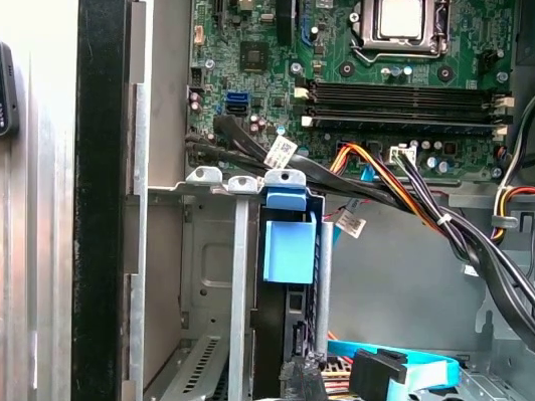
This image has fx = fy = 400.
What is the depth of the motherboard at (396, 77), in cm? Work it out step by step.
Real span ≈ 24.2 cm
Edges: (190, 72), (510, 81)
Span in pixels = sqrt((510 - 190)^2 + (81 - 72)^2) = 320 px
Distance from the camera = focal length * real span / span in pixels = 400 * 24.2 / 320 = 30.2 cm
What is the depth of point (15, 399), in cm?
34.0
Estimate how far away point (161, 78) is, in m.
0.241
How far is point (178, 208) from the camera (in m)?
0.307
